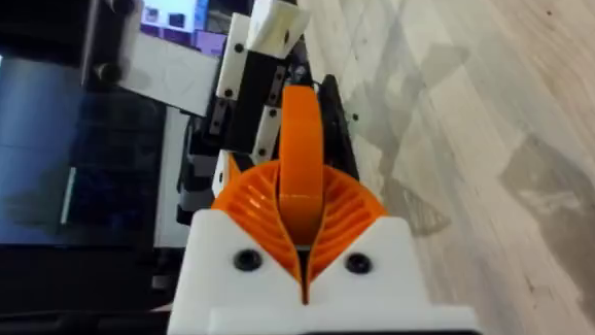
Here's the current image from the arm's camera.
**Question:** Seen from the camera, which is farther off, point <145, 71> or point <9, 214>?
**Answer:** point <9, 214>

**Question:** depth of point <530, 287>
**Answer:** 25 cm

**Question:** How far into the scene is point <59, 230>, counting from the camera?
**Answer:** 270 cm

